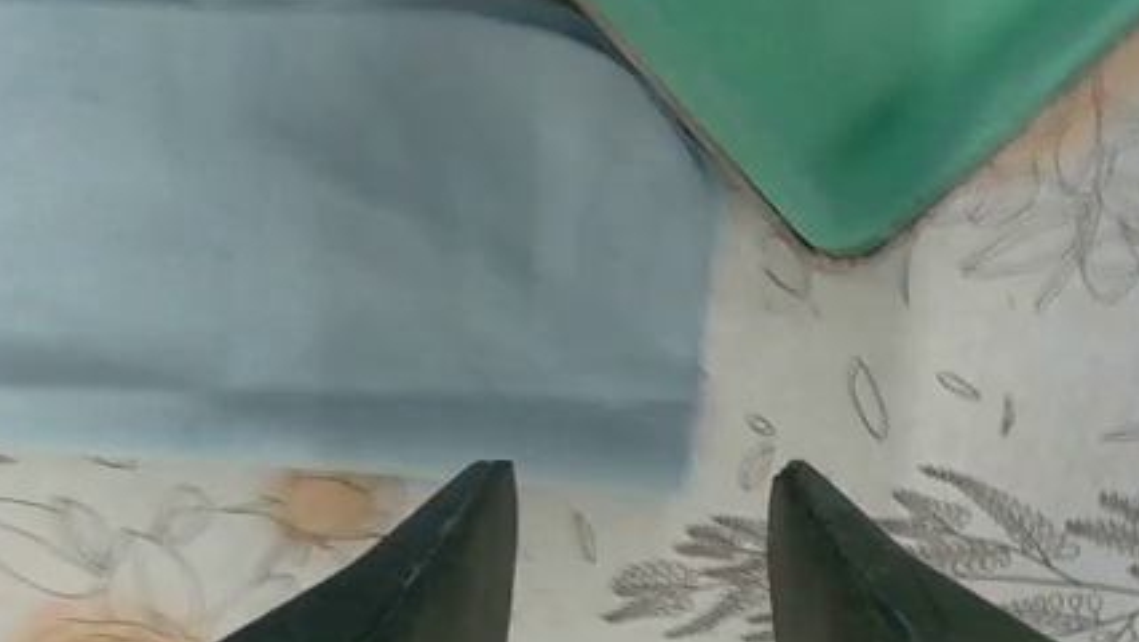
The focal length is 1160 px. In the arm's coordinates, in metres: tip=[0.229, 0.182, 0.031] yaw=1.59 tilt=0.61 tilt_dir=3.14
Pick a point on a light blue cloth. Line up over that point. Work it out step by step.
Light blue cloth: at (276, 212)
Spot straight below the gripper: (638, 423)
Offset right in the picture: about -0.050 m
Offset up in the picture: about 0.033 m
Picture right, in the arm's axes = (cos(yaw), sin(yaw)) = (cos(1.59), sin(1.59)) = (-0.019, 1.000)
Picture up, in the arm's axes = (-sin(yaw), cos(yaw)) = (-1.000, -0.019)
Move = offset right * picture right + offset up * picture up = -0.050 * (-0.019, 1.000) + 0.033 * (-1.000, -0.019) = (-0.032, -0.051) m
New position = tip + move = (0.229, 0.182) + (-0.032, -0.051) = (0.197, 0.131) m
Length of the move = sqrt((-0.032)^2 + (-0.051)^2) = 0.060 m
Lined up before moving (within 0.02 m)? 0.060 >= 0.02, so no
